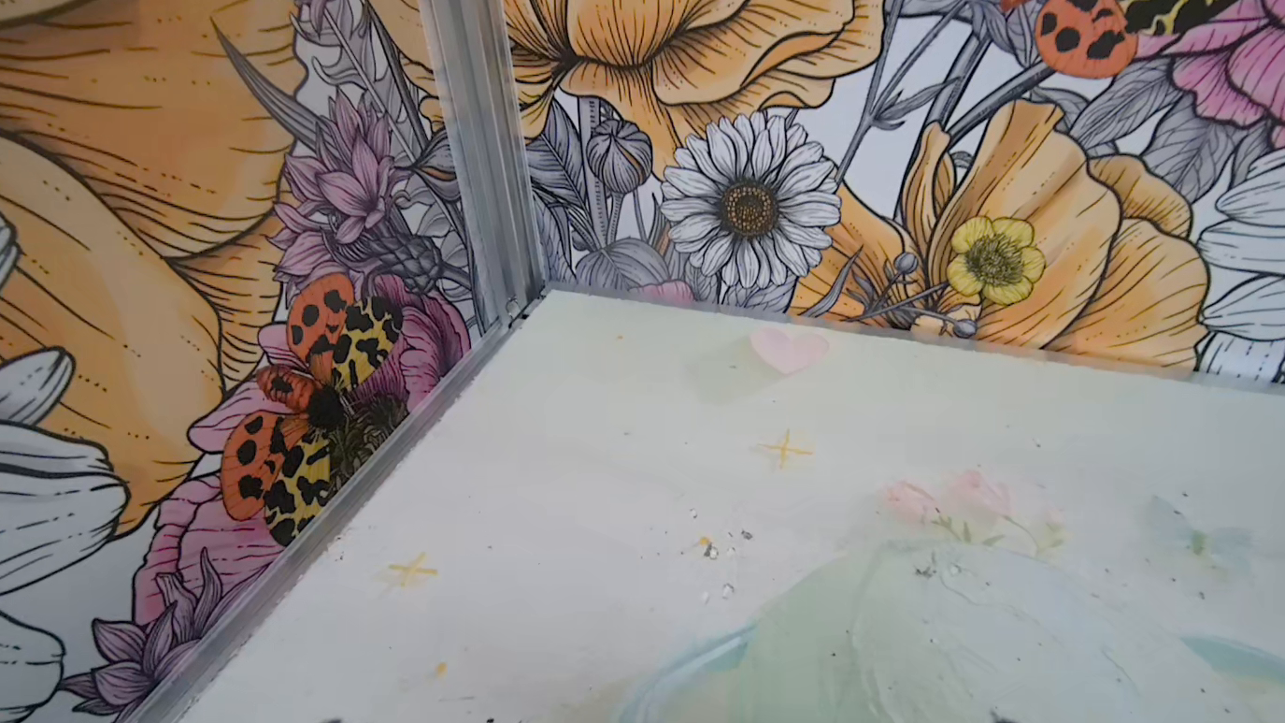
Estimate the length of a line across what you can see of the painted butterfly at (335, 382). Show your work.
Real size ≈ 14.3 cm
Edge pixels: (266, 521), (378, 298)
Size in the image = sqrt((378 - 266)^2 + (521 - 298)^2) = 250 px
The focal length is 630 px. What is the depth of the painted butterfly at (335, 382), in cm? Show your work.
Distance = focal length * real size / size in the image = 630 * 14.3 / 250 = 36.0 cm
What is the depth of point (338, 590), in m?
0.29
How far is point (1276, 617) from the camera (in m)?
0.27
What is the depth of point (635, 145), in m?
0.47
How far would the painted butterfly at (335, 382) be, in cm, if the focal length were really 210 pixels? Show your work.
Distance = focal length * real size / size in the image = 210 * 14.3 / 250 = 12.0 cm
